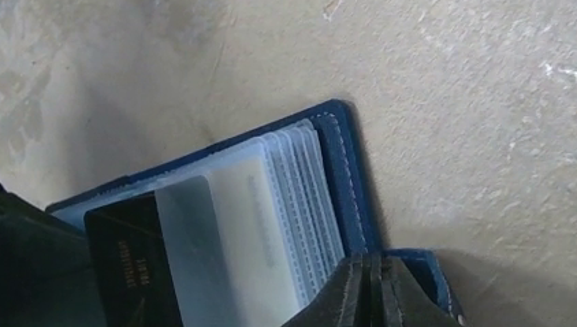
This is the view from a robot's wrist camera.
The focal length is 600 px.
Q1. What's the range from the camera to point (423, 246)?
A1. Approx. 14.8cm.

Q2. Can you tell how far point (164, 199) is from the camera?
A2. Approx. 19.6cm.

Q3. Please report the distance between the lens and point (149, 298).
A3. Approx. 20.3cm.

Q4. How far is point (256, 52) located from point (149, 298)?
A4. Approx. 8.7cm.

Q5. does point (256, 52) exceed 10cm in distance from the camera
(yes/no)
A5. Yes.

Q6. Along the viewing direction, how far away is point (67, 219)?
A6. Approx. 23.8cm.

